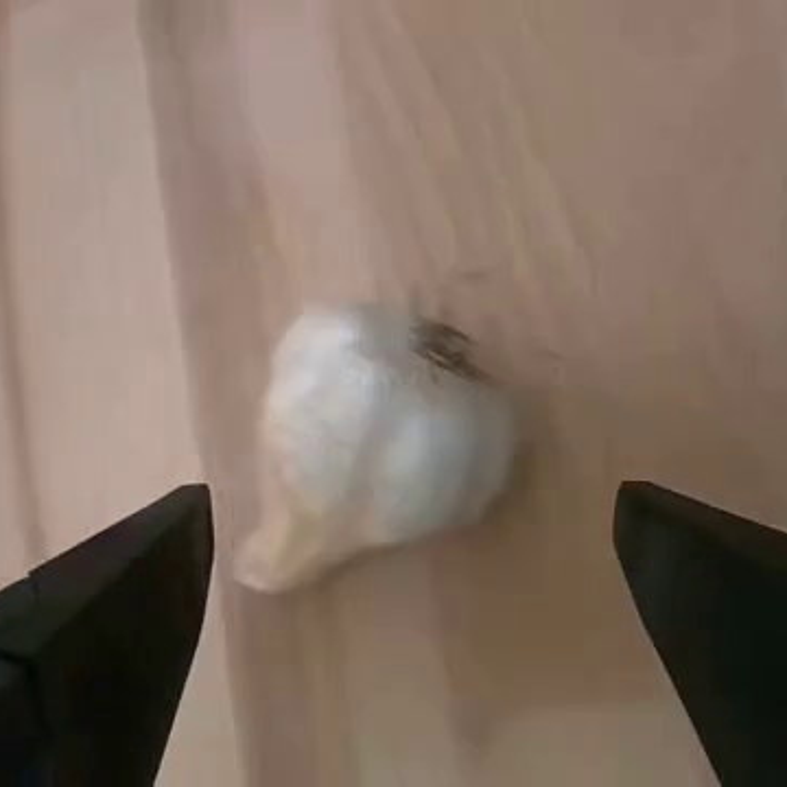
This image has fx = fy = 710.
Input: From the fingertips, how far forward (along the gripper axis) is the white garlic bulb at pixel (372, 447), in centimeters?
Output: Close to 0.8 centimeters.
